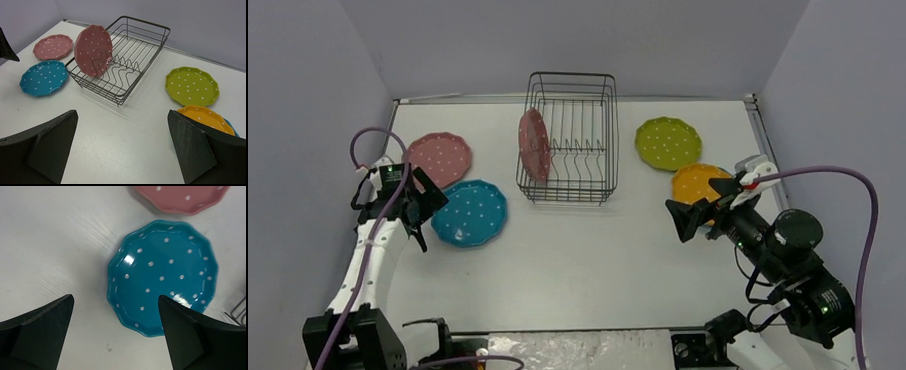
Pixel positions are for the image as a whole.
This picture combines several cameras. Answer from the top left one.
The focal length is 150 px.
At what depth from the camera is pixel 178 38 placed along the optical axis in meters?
0.683

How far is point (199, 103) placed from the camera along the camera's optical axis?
52.3 centimetres

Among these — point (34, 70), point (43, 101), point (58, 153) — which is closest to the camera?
point (58, 153)

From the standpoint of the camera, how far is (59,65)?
0.675 meters

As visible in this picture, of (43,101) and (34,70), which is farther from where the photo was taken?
(34,70)

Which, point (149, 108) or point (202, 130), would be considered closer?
point (202, 130)

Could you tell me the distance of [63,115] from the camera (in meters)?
0.122

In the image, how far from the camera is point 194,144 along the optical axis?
9.3 cm

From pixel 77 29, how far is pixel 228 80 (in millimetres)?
793

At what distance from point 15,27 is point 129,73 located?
626 millimetres

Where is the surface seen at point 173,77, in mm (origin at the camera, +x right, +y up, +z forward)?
(205, 57, 602)

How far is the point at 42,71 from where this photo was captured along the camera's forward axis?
2.179ft

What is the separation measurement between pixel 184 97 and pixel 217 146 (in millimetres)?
509

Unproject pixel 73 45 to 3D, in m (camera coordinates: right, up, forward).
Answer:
(-0.246, 0.234, 0.773)

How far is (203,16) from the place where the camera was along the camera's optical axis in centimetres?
56.3

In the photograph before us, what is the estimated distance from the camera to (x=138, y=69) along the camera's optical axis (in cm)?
64.7

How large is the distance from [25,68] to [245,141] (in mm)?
816
